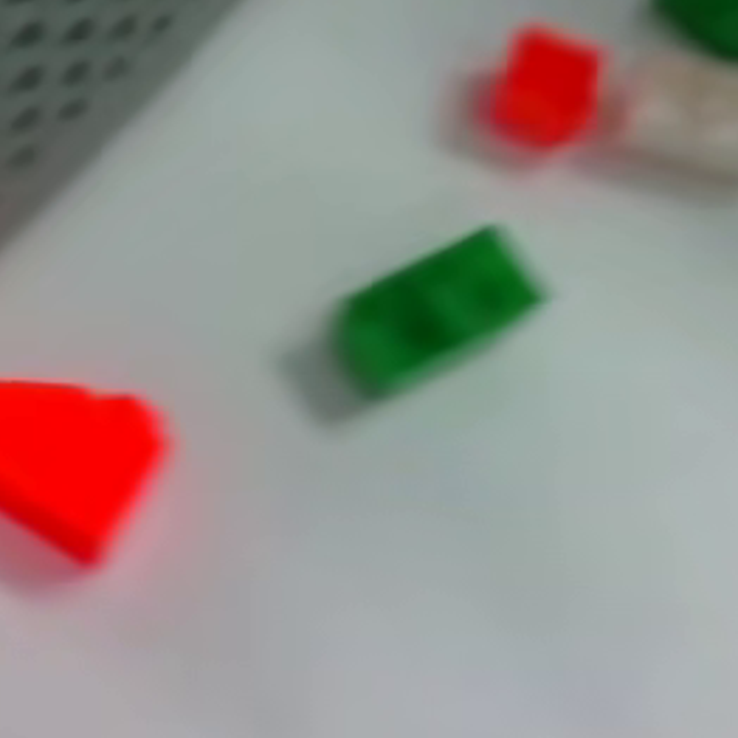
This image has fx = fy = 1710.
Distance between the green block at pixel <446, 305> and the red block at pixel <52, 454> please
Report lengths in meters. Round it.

0.07 m

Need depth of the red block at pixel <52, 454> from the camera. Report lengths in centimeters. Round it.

25 cm

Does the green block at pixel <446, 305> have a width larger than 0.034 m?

nope

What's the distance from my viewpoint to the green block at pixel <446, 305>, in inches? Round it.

11 in

